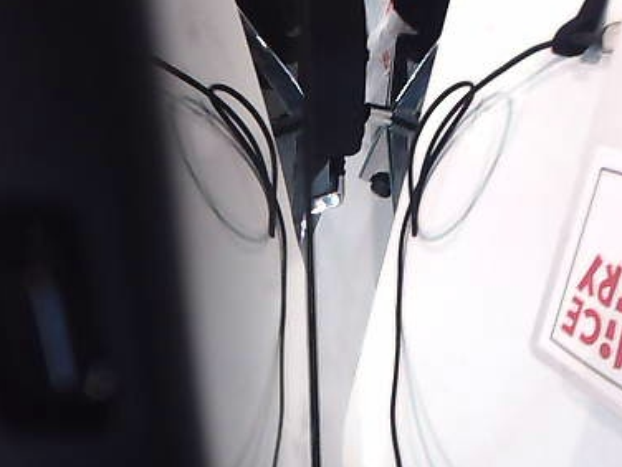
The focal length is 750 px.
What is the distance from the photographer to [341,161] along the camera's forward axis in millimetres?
1646

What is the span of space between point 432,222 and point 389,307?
0.072m

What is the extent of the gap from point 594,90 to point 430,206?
0.155 meters

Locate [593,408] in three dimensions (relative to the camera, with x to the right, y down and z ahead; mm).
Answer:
(121, 75, 319)

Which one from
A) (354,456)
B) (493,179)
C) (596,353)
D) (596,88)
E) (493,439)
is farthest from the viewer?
(354,456)

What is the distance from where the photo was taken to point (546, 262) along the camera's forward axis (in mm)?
360

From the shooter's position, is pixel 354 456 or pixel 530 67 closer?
pixel 530 67

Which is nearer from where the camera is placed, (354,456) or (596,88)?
(596,88)

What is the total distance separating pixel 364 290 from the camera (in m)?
2.080

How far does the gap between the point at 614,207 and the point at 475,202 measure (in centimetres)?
13.8

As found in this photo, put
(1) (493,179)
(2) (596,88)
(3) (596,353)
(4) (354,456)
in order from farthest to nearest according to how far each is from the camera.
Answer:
(4) (354,456) > (1) (493,179) > (2) (596,88) > (3) (596,353)

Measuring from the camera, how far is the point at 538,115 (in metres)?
0.385

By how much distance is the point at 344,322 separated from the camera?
7.216 ft

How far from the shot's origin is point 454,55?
0.476 metres

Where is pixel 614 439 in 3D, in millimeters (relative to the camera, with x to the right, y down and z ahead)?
(125, 85, 305)

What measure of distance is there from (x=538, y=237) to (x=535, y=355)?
0.221 ft

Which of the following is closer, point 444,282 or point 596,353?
point 596,353

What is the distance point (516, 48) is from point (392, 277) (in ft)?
0.584

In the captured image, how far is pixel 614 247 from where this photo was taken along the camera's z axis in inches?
11.45

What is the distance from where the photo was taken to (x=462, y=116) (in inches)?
18.05

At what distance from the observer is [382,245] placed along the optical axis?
1.997 metres

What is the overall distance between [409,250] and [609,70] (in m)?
0.216

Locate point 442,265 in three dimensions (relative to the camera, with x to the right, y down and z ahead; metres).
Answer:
(0.081, 0.020, 0.458)
